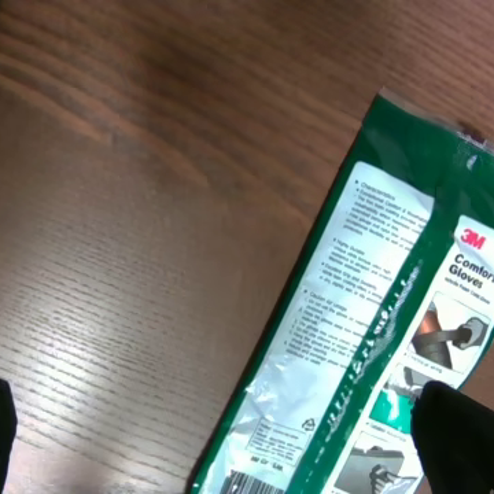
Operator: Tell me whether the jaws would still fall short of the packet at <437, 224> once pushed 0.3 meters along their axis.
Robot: no
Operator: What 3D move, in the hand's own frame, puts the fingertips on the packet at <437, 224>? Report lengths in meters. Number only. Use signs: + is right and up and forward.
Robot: (0.132, -0.029, 0.168)
